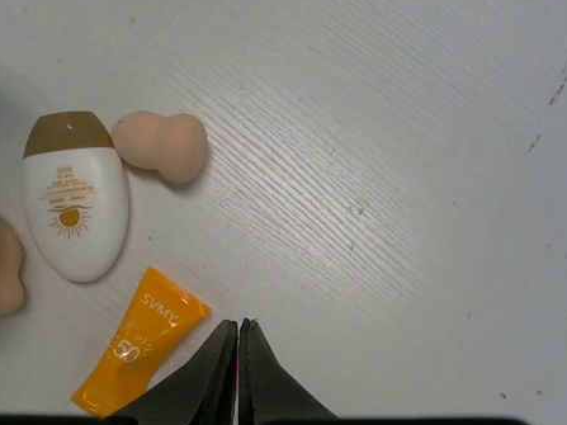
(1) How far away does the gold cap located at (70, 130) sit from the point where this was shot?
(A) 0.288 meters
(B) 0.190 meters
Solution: A
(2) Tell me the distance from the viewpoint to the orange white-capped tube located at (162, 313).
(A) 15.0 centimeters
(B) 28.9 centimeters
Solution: B
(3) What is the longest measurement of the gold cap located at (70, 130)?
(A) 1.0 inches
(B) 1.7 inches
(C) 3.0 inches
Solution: B
